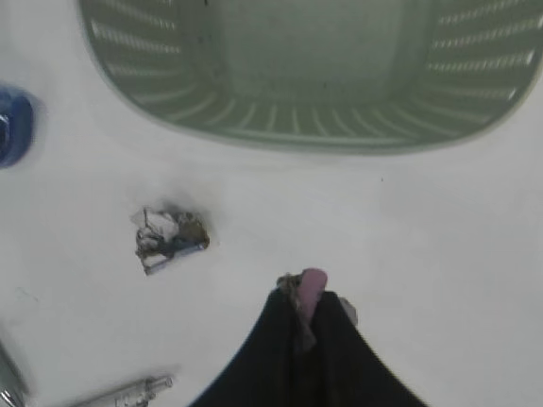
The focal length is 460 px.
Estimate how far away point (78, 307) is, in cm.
25.4
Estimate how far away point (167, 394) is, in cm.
26.6
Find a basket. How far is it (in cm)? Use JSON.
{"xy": [321, 137], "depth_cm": 24.2}
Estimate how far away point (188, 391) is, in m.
0.27
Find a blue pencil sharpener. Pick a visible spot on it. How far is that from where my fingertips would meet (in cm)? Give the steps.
Where the fingertips would meet: at (299, 306), depth ≈ 12.1 cm
Blue pencil sharpener: at (14, 126), depth ≈ 22.0 cm
Forward = object depth − fingertip depth = 22.0 − 12.1 = 9.9 cm
Right of the fingertips ≈ -13.5 cm
Down from the fingertips ≈ -6.5 cm
Distance = √(forward² + right² + down²) = √(9.9² + (-13.5)² + (-6.5)²) = 18.0 cm
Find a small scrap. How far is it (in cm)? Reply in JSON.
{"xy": [312, 281], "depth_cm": 11.8}
